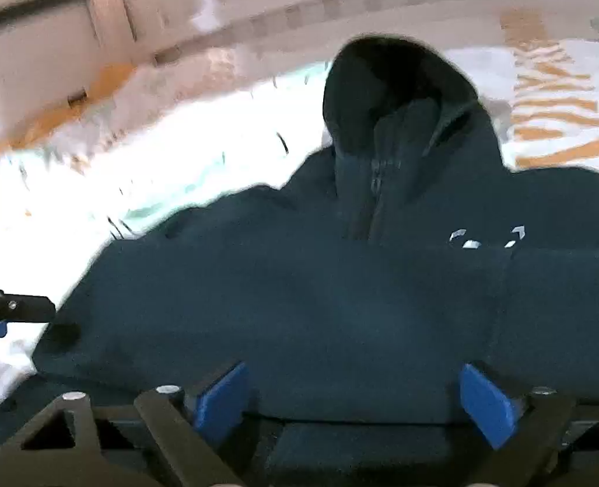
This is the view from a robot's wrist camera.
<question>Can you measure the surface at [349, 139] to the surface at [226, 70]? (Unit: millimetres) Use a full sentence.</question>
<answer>The vector from the surface at [349, 139] to the surface at [226, 70] has a length of 921 millimetres.</answer>
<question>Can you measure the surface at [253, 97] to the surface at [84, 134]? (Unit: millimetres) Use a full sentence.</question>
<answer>The vector from the surface at [253, 97] to the surface at [84, 134] has a length of 445 millimetres.</answer>
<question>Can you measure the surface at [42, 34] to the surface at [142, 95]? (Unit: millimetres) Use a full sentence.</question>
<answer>The vector from the surface at [42, 34] to the surface at [142, 95] has a length of 451 millimetres.</answer>
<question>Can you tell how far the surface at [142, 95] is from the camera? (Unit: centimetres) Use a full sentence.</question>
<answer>In camera coordinates, the surface at [142, 95] has a depth of 111.5 centimetres.</answer>
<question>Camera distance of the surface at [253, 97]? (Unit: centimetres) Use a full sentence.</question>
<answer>The range from the camera to the surface at [253, 97] is 80.9 centimetres.</answer>
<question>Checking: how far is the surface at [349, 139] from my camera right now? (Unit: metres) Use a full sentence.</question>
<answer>The estimated depth of the surface at [349, 139] from the camera is 0.372 metres.</answer>
